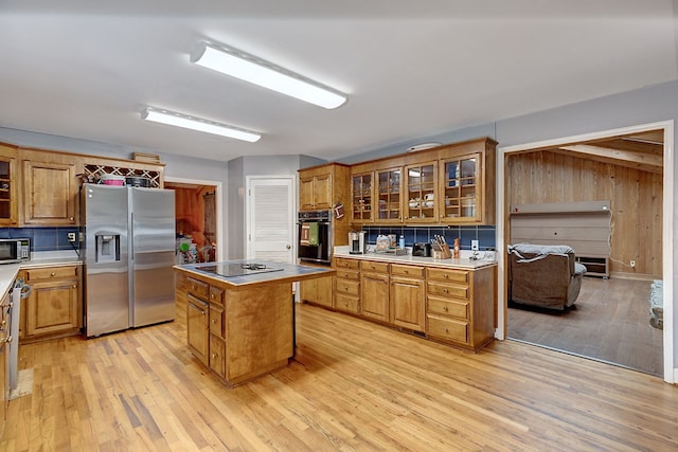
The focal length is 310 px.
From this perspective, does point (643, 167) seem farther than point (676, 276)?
Yes

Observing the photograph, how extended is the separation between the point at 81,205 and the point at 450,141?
4.55 metres

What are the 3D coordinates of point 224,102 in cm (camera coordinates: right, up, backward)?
(-109, 117, -296)

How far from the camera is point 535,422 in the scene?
2010mm

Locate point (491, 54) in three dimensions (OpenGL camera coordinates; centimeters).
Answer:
(104, 117, -213)

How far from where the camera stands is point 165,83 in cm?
254

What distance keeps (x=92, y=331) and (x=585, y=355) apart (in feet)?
17.1

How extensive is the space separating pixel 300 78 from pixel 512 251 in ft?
13.3

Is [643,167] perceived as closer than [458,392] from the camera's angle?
No

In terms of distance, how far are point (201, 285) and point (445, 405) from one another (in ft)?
7.17

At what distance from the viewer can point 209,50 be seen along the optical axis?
6.34 ft

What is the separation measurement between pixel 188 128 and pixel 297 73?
75.6 inches

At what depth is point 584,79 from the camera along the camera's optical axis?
8.26ft

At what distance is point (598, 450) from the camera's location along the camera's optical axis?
1.76m

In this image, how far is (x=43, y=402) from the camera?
226cm

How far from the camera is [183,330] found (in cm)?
383

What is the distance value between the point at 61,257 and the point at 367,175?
413cm

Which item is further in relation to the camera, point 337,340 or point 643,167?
point 643,167

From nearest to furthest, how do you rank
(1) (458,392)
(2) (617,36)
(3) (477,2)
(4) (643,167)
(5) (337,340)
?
(3) (477,2) → (2) (617,36) → (1) (458,392) → (5) (337,340) → (4) (643,167)

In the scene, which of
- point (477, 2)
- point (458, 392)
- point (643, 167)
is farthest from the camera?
point (643, 167)

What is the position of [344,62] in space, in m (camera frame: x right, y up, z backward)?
(0.04, 1.17, -2.24)

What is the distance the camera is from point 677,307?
2539 mm

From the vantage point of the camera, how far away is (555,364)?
2838 millimetres
